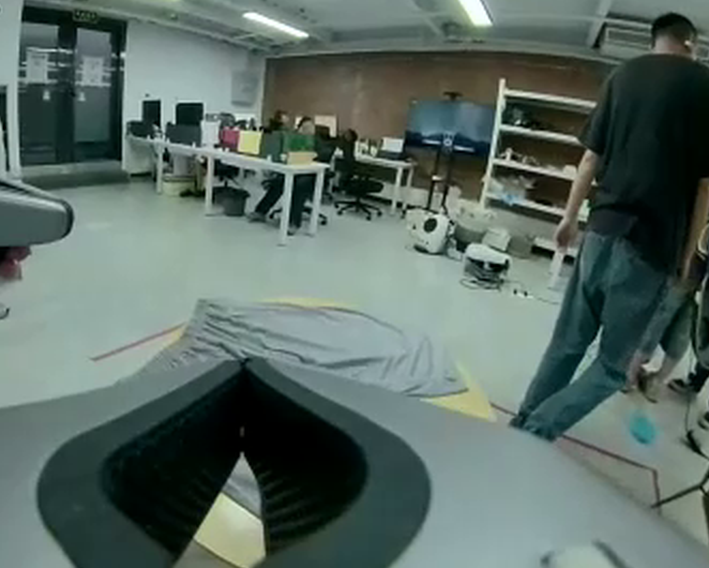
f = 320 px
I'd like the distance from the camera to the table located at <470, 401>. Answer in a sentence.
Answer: The z-distance from the camera to the table located at <470, 401> is 60 centimeters.
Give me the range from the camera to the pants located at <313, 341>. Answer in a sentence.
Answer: The camera depth at the pants located at <313, 341> is 66 centimeters.
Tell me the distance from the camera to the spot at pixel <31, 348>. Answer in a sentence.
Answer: Relative to the camera, the spot at pixel <31, 348> sits at a depth of 110 centimeters.
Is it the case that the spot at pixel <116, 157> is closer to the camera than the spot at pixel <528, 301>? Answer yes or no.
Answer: No.
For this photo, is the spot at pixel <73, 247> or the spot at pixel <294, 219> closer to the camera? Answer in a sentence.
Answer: Depth-wise, of the spot at pixel <73, 247> and the spot at pixel <294, 219>, the nearer is the spot at pixel <73, 247>.
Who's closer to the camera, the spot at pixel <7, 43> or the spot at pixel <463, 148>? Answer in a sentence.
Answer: Between the spot at pixel <7, 43> and the spot at pixel <463, 148>, the one closer to the camera is the spot at pixel <7, 43>.
